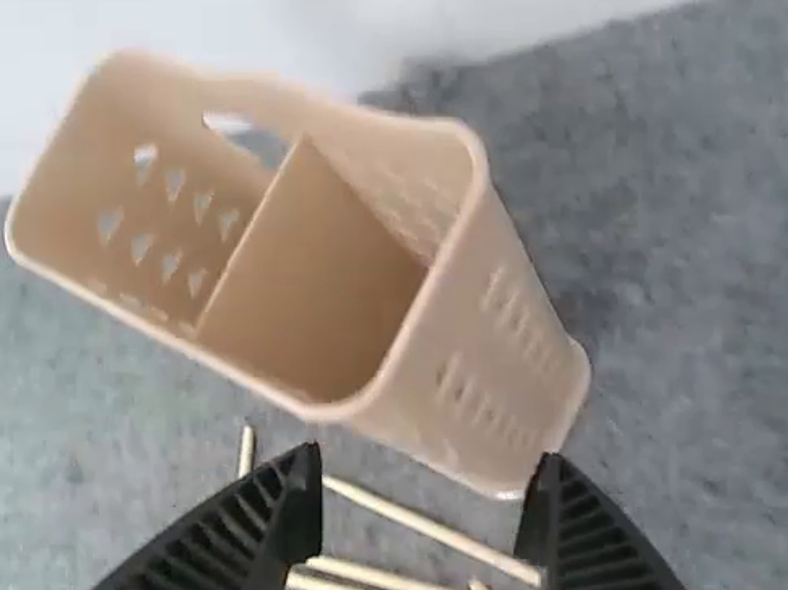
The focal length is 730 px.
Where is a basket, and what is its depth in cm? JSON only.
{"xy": [359, 285], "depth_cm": 30.4}
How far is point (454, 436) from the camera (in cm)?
21.9
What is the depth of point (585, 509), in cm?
11.5
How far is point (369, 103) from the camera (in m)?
0.391
